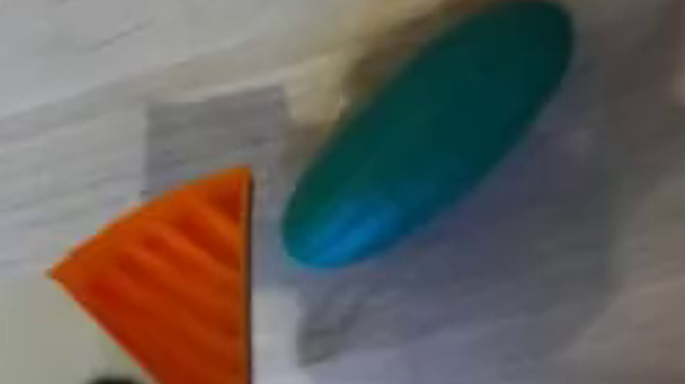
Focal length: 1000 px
What would a ruler say the teal-green vegetable is, lengthwise?
[A] 19.1 cm
[B] 8.9 cm
-> B
How wide is the teal-green vegetable from the gripper's point of view?
[A] 6.0 cm
[B] 1.9 cm
[C] 3.3 cm
[D] 1.0 cm
-> C
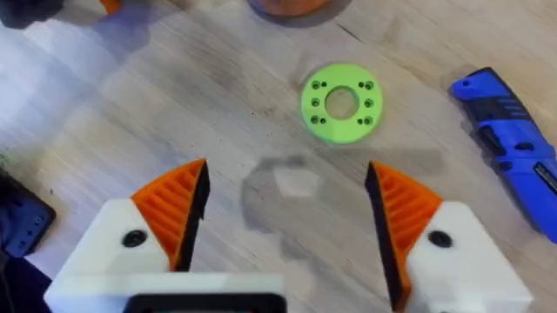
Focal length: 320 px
How wide is the lime-green disc from the gripper's point of view?
[A] 18.7 cm
[B] 12.8 cm
[C] 6.0 cm
[D] 8.8 cm
-> D
